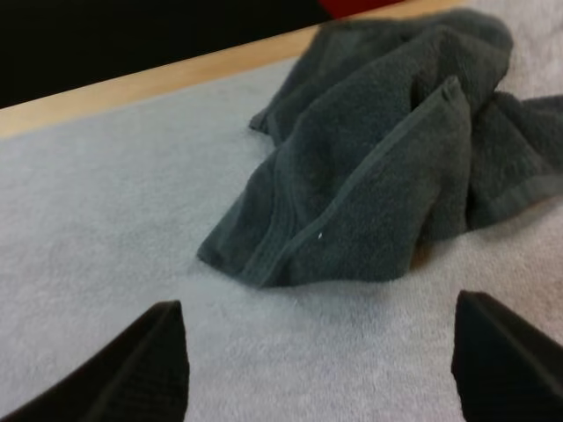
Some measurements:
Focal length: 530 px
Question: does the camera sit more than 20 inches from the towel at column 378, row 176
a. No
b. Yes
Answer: a

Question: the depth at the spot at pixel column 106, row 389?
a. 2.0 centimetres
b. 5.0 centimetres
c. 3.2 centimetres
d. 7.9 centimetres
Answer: d

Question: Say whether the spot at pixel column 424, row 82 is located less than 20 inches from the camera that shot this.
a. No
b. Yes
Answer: b

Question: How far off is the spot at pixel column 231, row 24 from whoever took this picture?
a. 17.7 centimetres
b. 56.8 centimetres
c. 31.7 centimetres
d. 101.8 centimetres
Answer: b

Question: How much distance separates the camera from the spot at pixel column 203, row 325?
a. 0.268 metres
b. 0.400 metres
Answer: b

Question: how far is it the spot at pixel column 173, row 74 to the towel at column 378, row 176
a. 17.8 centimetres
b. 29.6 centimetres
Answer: b

